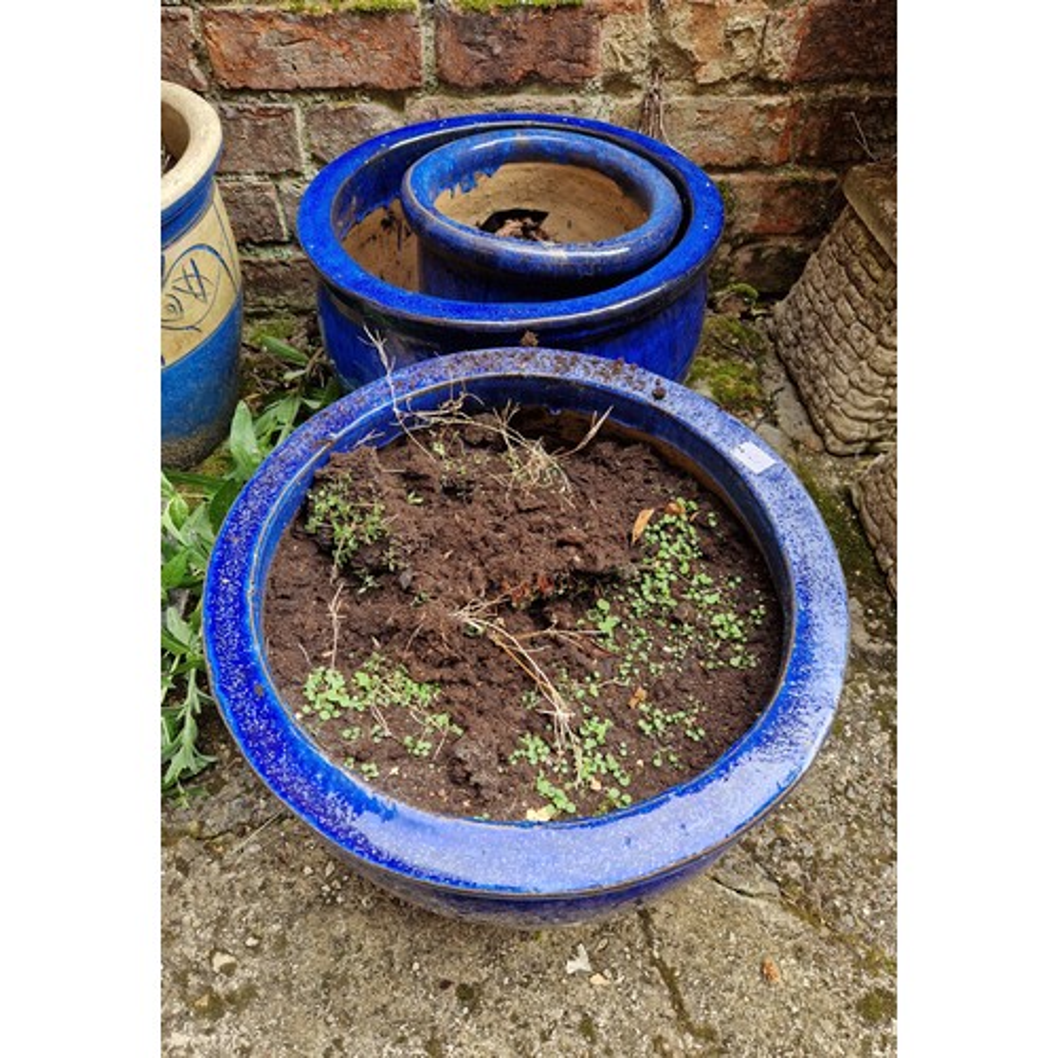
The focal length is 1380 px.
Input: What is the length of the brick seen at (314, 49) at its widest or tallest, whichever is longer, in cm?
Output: 22 cm
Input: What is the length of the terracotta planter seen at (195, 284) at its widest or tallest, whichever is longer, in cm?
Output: 37 cm
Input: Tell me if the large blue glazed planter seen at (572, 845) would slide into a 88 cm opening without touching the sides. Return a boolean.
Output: true
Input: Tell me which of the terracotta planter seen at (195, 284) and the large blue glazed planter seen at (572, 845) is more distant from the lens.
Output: the terracotta planter
